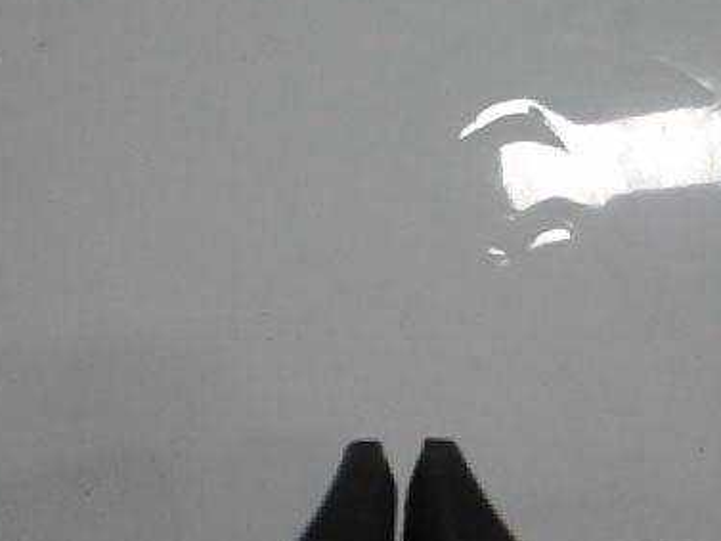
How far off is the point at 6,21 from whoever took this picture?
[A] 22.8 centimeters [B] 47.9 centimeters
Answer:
A
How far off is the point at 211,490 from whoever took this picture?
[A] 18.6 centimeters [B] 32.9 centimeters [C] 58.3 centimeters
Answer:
A
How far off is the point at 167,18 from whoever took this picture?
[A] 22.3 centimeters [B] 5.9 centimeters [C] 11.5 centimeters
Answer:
A
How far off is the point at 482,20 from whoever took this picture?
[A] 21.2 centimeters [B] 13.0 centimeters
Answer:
A
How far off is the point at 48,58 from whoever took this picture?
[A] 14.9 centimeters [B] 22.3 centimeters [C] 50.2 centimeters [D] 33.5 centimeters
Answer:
B
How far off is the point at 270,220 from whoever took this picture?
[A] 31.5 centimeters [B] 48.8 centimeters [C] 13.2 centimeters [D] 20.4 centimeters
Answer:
D
